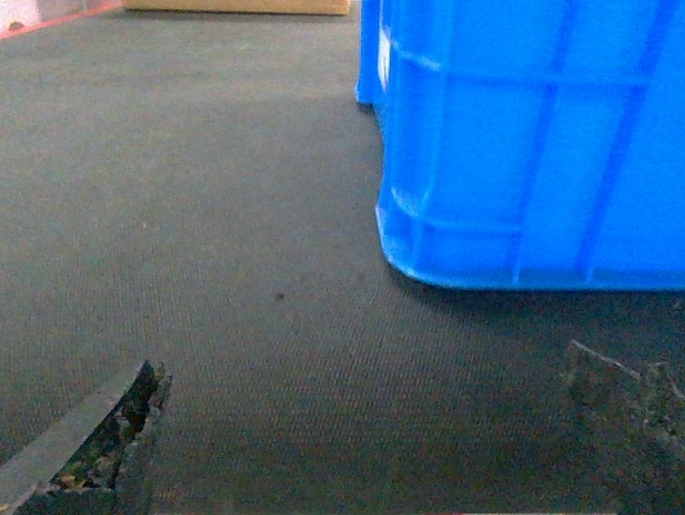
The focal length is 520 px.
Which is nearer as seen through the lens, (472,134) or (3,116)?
(472,134)

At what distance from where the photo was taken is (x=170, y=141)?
40.3 centimetres

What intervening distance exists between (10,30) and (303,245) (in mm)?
872

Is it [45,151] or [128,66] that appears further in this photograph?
[128,66]

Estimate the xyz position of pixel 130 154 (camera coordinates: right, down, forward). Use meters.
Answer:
(-0.153, -0.075, 0.376)

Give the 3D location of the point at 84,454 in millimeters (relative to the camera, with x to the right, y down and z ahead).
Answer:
(-37, 28, 74)

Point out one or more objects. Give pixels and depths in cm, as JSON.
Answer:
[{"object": "shelf mat", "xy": [139, 199], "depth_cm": 31.0}]

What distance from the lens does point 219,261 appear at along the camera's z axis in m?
0.254

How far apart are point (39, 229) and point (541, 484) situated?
0.270 m

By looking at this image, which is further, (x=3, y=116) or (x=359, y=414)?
(x=3, y=116)

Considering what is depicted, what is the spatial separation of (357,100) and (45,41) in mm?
567

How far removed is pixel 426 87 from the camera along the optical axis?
19.1 cm

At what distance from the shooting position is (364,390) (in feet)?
0.640

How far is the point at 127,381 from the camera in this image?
8.9 centimetres

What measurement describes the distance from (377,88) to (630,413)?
1.288ft

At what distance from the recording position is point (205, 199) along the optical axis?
0.311 m

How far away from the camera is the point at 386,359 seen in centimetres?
20.5

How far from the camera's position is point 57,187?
32.5cm
